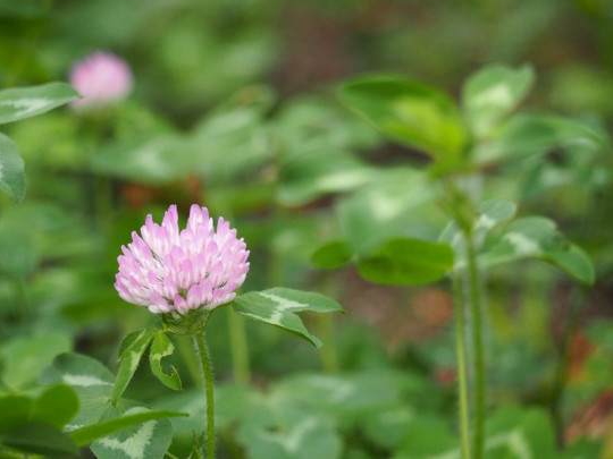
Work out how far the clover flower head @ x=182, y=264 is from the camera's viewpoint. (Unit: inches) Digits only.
8.9
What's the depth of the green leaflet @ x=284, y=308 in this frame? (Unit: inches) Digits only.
9.2
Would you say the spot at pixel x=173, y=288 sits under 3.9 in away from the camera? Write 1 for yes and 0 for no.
0
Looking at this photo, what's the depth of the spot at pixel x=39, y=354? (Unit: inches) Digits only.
11.5
